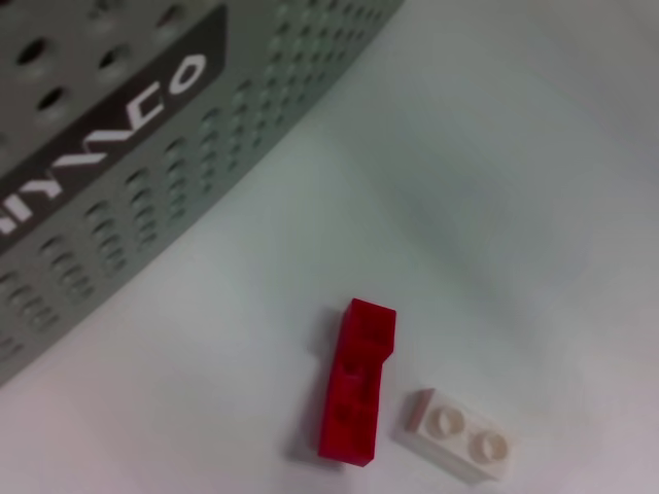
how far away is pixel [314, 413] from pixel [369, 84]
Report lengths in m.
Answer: 0.122 metres or so.
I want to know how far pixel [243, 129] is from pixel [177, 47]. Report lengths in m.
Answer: Around 0.059 metres.
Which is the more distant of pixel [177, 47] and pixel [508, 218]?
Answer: pixel [508, 218]
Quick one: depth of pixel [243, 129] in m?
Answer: Roughly 0.157 metres.
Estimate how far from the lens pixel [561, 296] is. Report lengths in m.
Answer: Approximately 0.230 metres.
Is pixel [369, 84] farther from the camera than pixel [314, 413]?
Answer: yes
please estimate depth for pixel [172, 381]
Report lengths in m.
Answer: The camera is 0.189 metres from pixel [172, 381].
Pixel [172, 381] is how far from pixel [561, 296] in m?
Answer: approx 0.140 metres
